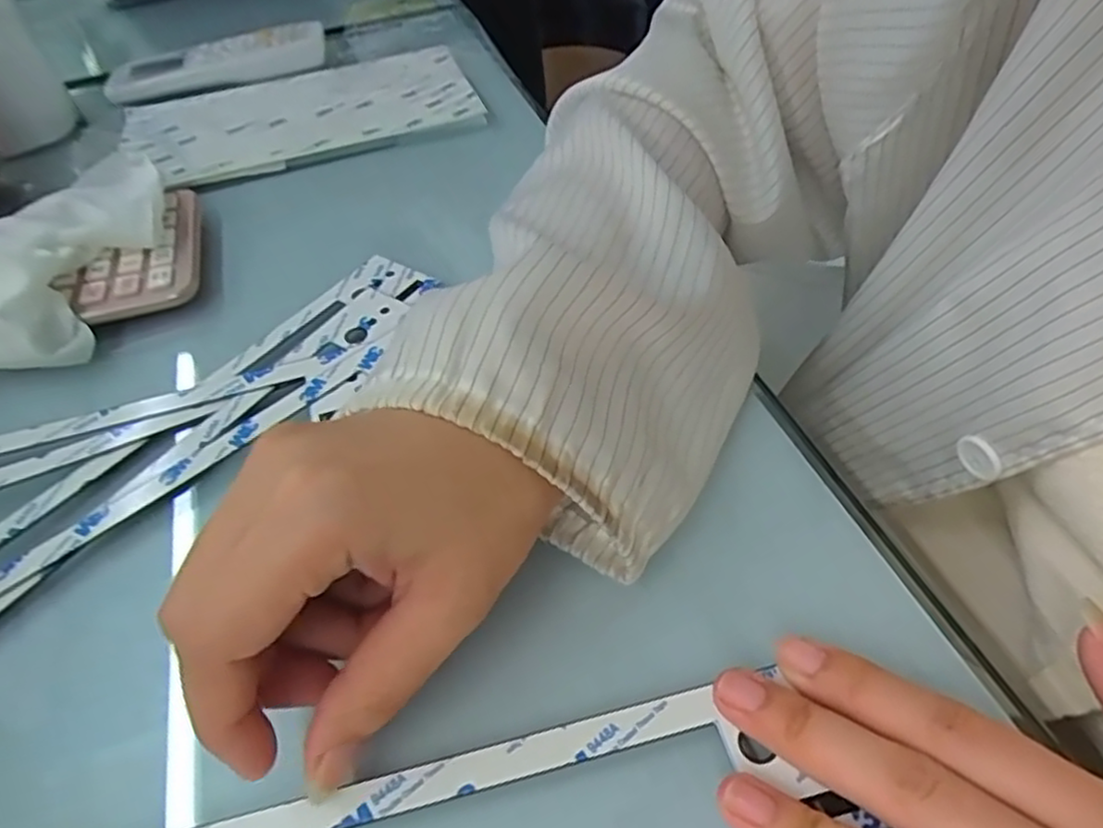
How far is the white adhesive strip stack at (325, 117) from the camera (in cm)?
47.9
